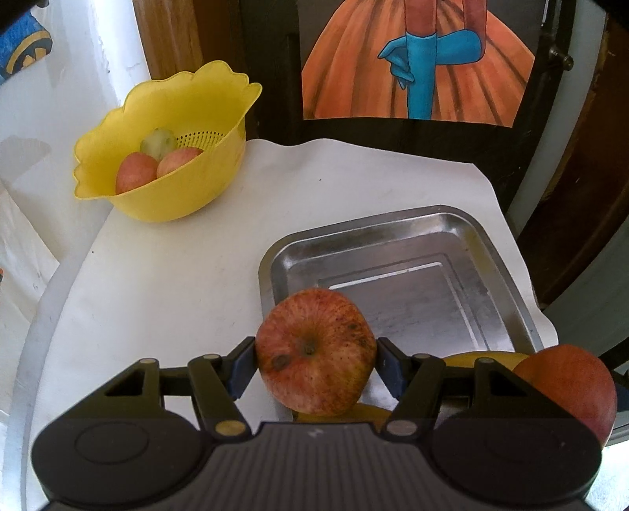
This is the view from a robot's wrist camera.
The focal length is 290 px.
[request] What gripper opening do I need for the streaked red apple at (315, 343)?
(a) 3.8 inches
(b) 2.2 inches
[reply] (b) 2.2 inches
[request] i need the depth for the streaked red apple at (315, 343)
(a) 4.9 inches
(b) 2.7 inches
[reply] (a) 4.9 inches
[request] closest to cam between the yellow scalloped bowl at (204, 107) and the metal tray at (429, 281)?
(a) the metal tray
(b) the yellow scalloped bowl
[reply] (a) the metal tray
